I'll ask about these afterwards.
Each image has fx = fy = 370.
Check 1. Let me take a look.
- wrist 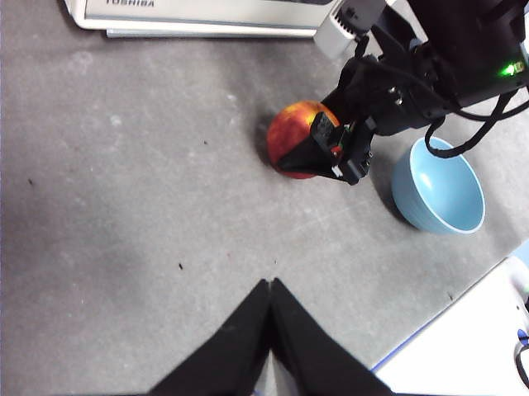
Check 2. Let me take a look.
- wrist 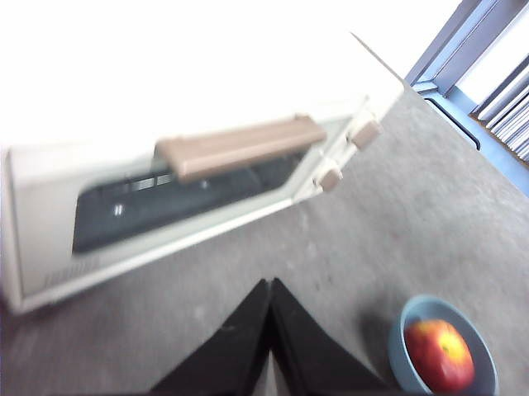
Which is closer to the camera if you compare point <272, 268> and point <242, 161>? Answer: point <242, 161>
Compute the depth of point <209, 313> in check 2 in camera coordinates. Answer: 376 millimeters
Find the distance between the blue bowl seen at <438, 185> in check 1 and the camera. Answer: 495 millimeters
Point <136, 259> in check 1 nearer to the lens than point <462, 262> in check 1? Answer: yes
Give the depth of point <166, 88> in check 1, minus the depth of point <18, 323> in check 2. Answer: 62 millimeters
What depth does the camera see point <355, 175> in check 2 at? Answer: 630 millimeters
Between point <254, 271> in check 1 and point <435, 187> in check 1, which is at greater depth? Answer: point <435, 187> in check 1
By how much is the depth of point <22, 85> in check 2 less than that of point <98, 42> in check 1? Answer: 160 millimeters
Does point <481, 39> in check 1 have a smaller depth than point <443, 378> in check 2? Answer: yes
